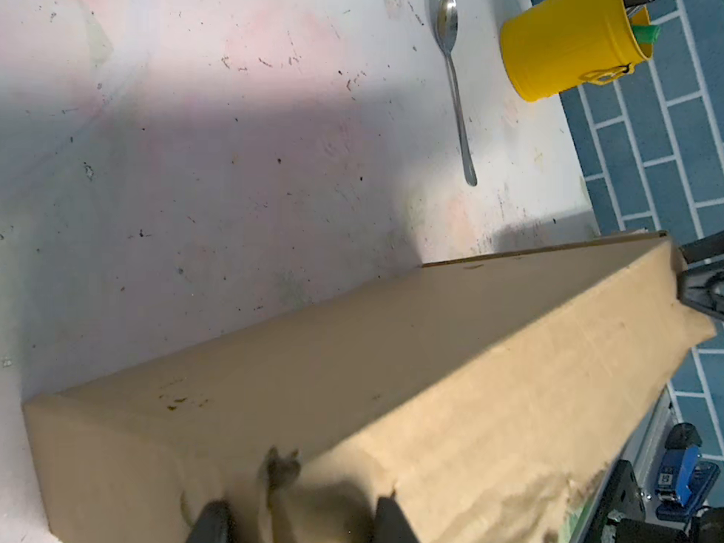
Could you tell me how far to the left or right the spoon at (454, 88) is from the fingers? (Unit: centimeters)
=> Right 16 cm
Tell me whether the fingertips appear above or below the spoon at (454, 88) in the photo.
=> Below
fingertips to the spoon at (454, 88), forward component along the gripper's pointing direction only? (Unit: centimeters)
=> 41 cm
